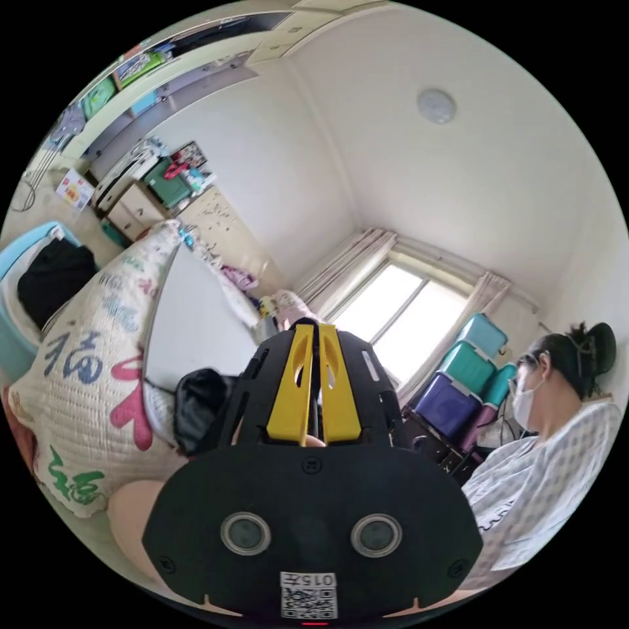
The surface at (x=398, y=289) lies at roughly 9 ft from the camera.
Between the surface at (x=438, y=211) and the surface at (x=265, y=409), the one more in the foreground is the surface at (x=265, y=409).
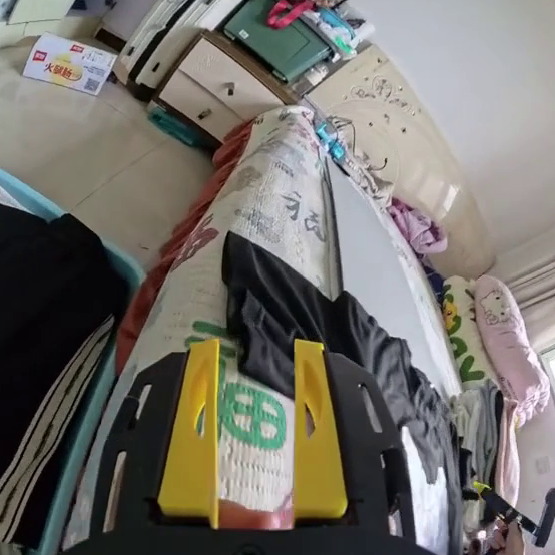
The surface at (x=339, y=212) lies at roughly 2 ft from the camera.
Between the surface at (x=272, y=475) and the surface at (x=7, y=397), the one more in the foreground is the surface at (x=272, y=475).
